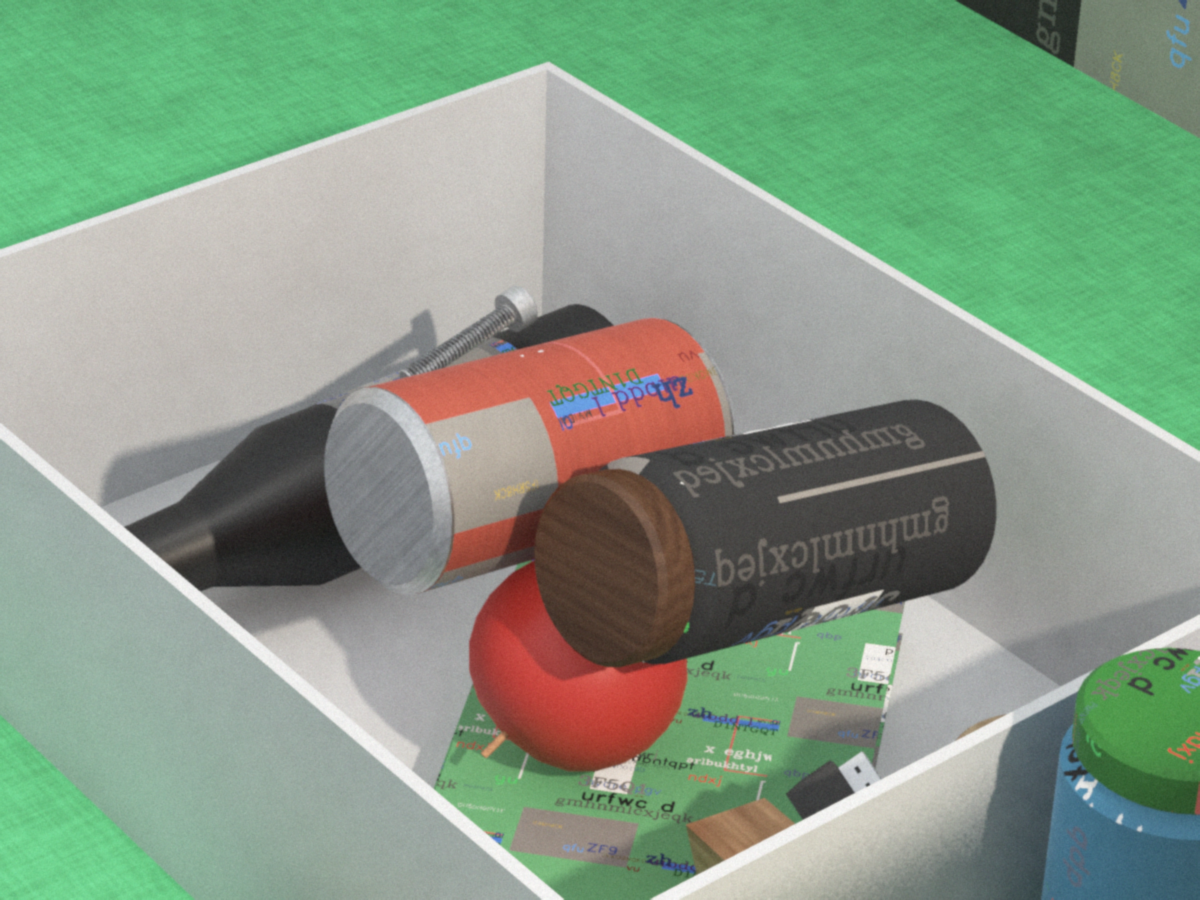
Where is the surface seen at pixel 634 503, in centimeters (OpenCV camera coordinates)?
(1.0, 1.6, 101.8)

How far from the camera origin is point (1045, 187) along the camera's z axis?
148.9cm

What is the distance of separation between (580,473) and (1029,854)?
184 millimetres

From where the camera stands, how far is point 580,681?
106.9 centimetres

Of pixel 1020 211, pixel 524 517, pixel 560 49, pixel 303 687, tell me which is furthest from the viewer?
pixel 560 49

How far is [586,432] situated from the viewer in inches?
42.47

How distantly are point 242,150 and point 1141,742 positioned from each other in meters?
0.675

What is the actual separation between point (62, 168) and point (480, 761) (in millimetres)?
466

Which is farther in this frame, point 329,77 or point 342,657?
point 329,77

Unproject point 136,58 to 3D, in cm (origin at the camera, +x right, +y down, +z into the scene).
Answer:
(-21.0, -17.8, 156.8)

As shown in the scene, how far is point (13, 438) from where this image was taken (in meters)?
1.087

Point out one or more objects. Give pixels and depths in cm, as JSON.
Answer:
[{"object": "jar", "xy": [763, 533], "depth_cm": 103.7}, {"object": "bolt", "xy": [507, 314], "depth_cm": 124.0}]

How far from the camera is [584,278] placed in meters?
1.335

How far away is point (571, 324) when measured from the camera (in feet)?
4.144

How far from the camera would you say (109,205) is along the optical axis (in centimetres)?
145.5

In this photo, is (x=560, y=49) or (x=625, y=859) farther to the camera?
(x=560, y=49)

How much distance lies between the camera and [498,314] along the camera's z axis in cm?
124.0

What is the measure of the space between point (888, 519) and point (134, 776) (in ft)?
0.825
